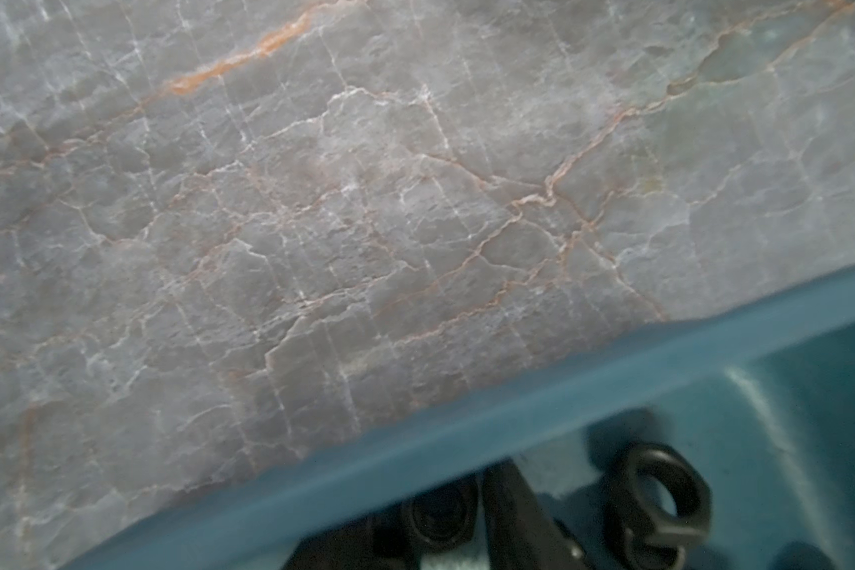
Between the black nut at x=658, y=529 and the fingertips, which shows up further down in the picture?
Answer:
the black nut at x=658, y=529
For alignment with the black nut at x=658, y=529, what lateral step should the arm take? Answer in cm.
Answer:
5.8 right
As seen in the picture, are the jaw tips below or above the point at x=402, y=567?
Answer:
above
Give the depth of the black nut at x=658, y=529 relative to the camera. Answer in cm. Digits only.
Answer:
8.3
